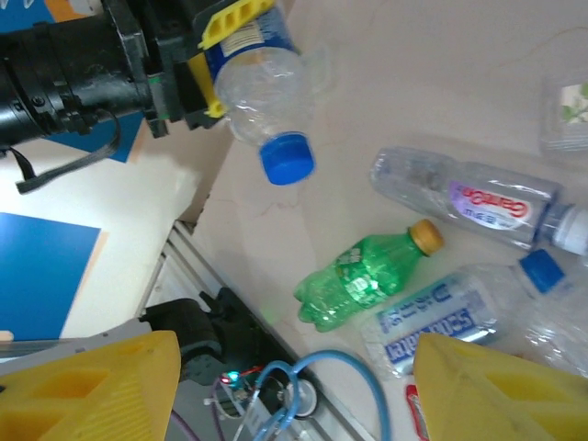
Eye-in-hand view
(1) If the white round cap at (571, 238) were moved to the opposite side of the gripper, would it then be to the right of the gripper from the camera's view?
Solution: no
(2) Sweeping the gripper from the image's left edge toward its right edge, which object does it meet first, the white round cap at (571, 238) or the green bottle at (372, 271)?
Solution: the green bottle
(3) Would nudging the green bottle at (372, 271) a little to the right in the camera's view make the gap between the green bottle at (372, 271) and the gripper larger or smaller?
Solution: larger
